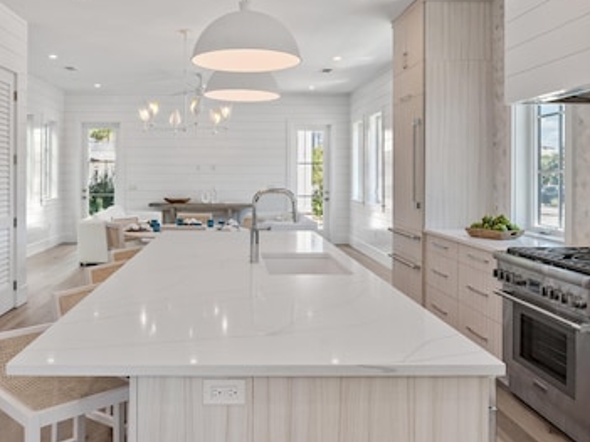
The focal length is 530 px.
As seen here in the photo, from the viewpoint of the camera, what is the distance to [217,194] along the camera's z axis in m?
9.20

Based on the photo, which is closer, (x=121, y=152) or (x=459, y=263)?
(x=459, y=263)

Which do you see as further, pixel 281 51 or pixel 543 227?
pixel 543 227

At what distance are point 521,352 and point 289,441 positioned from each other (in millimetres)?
2197

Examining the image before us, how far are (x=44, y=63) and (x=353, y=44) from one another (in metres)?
4.00

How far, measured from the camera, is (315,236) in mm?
3622

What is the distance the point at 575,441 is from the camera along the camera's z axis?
9.22 ft

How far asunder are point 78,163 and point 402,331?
335 inches

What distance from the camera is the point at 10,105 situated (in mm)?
4628

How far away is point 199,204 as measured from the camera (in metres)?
8.48

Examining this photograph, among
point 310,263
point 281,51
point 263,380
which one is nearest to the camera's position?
point 263,380

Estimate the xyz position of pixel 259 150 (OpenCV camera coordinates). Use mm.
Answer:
(-635, -1252, 9274)

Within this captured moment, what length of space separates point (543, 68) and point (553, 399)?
1.69 m

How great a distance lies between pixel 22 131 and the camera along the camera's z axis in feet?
15.9

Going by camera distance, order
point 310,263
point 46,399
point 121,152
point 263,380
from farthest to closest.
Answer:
point 121,152 > point 310,263 > point 46,399 > point 263,380

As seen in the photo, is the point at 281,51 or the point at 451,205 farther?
the point at 451,205

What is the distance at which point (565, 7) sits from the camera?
2680 millimetres

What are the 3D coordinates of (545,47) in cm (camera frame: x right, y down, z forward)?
(130, -91, 287)

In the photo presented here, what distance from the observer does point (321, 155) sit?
31.6 ft

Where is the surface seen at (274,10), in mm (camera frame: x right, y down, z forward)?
(-186, -1903, 4683)

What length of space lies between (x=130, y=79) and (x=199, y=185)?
2231 millimetres

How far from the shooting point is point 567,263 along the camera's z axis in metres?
2.78

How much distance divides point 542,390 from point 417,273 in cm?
172
